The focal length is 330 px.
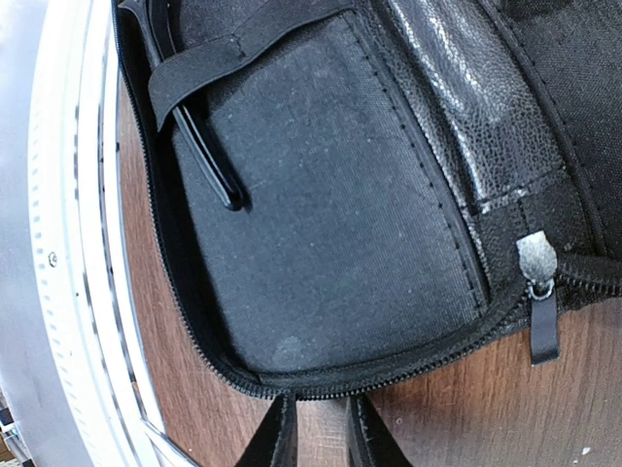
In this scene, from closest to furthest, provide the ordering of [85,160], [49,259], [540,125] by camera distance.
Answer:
[540,125] < [85,160] < [49,259]

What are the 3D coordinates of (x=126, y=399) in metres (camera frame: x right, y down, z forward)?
(-0.107, 0.095, 0.149)

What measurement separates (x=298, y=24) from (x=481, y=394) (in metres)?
0.12

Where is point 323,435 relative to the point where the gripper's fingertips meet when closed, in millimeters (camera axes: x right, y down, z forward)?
(1, 18, 11)

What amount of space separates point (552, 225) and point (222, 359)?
0.11 metres

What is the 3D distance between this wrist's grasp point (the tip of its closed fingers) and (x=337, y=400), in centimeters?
0.9

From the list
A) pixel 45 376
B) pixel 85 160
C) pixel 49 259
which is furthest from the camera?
pixel 45 376

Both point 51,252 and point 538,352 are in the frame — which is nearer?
point 538,352

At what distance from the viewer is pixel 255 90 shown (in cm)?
9.4

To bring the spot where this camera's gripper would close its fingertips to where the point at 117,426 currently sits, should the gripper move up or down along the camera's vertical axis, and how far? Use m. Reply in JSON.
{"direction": "down", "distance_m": 0.070}

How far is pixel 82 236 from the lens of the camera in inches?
5.94

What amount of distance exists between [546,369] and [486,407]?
0.071ft

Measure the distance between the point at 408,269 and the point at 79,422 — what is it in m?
0.27

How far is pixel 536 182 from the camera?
66 millimetres

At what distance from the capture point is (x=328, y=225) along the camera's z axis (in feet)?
0.29

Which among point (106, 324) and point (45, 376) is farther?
point (45, 376)

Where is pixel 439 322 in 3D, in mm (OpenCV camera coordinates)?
(32, 23, 79)

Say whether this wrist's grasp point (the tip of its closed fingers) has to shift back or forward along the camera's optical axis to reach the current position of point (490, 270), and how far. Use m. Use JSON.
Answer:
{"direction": "back", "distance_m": 0.019}

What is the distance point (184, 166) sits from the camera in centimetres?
10.6

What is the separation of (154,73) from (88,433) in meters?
0.26

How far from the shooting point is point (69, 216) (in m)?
0.15

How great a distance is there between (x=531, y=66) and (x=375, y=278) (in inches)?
2.71

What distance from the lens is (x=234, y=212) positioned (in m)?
0.10

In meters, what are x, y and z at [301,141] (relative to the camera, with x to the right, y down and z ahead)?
(-0.004, -0.025, 0.090)

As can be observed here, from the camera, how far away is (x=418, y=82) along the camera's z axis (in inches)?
2.95

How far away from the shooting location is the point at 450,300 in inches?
3.04
